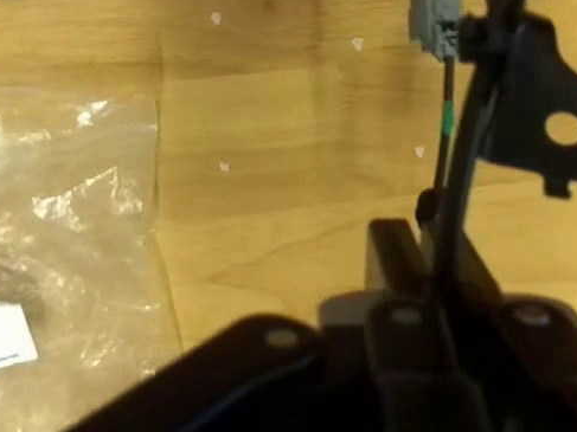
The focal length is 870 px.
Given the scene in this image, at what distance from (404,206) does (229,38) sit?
0.441ft

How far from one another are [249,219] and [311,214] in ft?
0.110

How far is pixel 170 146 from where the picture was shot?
441mm

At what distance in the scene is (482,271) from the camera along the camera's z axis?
14.7 cm

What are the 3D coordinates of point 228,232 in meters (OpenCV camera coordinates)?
(-0.033, 0.009, 0.466)

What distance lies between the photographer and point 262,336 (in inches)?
4.68

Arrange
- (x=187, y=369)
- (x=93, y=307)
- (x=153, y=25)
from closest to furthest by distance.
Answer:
(x=187, y=369) → (x=153, y=25) → (x=93, y=307)

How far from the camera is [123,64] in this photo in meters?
0.421

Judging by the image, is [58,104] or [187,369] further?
[58,104]

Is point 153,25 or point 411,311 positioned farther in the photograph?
point 153,25

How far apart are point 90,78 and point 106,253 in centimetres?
9.4

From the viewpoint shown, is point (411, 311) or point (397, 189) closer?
point (411, 311)

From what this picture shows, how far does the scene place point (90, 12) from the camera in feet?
1.339

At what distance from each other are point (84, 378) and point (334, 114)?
0.202m

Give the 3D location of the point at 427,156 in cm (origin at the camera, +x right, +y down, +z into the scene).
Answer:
(7.4, -3.2, 46.8)

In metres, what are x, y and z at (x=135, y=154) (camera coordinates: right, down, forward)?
(-0.078, -0.031, 0.439)

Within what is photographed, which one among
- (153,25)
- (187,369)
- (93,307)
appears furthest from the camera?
(93,307)

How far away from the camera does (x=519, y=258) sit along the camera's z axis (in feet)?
1.652

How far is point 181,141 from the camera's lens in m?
0.441

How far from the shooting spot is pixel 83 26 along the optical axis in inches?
16.16

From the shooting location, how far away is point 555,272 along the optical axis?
1.677 feet

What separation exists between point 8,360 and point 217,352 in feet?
1.252

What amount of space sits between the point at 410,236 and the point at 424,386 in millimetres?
60
